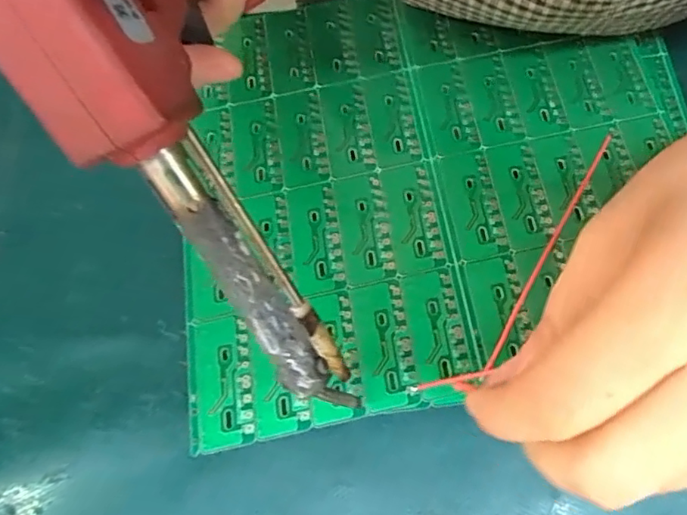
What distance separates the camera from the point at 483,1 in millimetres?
209

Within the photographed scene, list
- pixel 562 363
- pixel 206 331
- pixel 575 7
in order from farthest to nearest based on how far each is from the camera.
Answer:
1. pixel 206 331
2. pixel 575 7
3. pixel 562 363

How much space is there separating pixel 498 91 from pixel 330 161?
0.269 ft

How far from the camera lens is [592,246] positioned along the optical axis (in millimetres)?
143

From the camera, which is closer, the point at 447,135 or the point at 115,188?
the point at 447,135

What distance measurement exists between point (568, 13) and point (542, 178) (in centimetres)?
6.6

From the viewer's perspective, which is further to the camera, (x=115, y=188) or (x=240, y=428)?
(x=115, y=188)

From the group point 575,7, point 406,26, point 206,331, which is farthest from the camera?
point 406,26

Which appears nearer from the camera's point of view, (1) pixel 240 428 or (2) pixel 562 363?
(2) pixel 562 363

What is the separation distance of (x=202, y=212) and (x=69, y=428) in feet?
0.471

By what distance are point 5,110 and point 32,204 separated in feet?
0.159

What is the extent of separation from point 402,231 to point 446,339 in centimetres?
4.7

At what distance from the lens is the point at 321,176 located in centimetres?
23.9

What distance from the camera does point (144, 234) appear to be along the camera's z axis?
0.873ft

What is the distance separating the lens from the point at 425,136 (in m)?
0.235

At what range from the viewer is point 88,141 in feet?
0.463

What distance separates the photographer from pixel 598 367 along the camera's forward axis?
109 mm

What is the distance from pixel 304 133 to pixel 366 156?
0.101ft

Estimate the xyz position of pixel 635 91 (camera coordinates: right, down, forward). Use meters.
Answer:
(0.131, -0.075, 0.221)

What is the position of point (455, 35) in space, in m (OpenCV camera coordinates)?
(0.053, -0.105, 0.245)

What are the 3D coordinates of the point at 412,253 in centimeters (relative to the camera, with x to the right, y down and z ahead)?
(2.9, -0.2, 22.0)

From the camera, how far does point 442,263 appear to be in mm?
217

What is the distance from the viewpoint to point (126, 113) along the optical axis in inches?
5.38
